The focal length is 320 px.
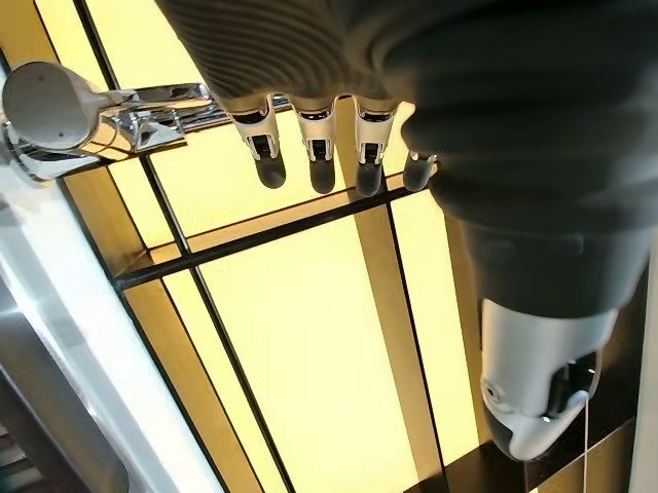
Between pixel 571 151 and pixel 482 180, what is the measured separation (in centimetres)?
1.3

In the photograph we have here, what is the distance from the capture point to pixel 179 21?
2.69 inches

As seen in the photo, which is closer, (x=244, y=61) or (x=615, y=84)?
(x=615, y=84)

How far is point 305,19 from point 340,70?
13 millimetres

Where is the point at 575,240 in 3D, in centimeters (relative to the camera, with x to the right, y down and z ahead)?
(4.3, -0.4, 5.7)

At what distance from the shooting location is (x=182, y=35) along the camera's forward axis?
2.85 inches

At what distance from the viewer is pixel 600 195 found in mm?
53

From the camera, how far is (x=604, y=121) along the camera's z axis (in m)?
0.048

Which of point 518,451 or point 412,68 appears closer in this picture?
point 412,68

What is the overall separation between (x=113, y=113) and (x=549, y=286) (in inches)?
10.72

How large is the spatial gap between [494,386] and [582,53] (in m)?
0.071

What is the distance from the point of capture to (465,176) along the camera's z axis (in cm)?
6.1

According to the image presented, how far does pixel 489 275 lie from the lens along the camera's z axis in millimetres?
68

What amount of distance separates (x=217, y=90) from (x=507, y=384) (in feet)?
0.346

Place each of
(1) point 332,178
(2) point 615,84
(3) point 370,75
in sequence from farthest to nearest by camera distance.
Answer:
1. (1) point 332,178
2. (3) point 370,75
3. (2) point 615,84

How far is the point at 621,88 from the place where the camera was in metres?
0.046

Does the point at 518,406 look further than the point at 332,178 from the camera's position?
No

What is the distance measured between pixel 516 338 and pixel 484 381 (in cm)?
2.0

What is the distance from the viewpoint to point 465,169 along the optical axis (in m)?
0.061

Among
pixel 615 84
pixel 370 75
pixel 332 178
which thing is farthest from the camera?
pixel 332 178

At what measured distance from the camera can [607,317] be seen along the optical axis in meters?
0.064

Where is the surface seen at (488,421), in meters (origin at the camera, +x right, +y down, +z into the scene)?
(0.042, 0.044, 0.089)

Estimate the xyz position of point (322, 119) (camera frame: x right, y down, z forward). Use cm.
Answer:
(-0.6, -7.0, 15.7)
